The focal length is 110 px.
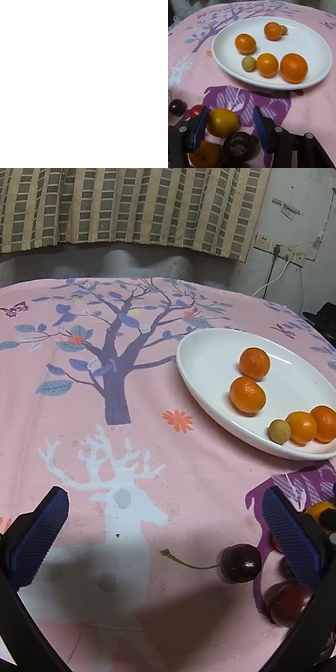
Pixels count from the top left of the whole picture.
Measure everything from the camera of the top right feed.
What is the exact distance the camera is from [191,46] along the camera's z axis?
0.889ft

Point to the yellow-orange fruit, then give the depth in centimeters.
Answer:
(222, 122), 11.4 centimeters

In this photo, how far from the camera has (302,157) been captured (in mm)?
60

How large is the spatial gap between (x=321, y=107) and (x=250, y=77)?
0.126 meters

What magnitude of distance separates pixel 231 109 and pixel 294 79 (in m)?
0.102

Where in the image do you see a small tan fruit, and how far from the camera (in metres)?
(248, 63), 0.172 metres

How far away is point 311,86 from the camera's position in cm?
16.6

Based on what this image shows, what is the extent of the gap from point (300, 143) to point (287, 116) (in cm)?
7.2

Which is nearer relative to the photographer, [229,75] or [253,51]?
[229,75]

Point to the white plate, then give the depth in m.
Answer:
(323, 68), 0.159 m

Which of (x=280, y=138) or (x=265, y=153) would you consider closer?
(x=280, y=138)

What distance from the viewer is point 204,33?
1.030ft

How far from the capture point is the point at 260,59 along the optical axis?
163 millimetres

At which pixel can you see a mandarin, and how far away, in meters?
[293, 68], 0.145 meters

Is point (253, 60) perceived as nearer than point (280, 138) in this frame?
No

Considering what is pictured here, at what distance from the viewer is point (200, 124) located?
0.267ft

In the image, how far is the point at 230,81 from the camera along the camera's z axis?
0.183m

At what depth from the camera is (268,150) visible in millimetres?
69

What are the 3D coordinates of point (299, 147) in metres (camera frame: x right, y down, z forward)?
(0.041, 0.050, 0.071)

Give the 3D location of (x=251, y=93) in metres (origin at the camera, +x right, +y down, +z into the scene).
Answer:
(-0.001, 0.014, 0.168)

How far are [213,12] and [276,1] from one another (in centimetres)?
34.8
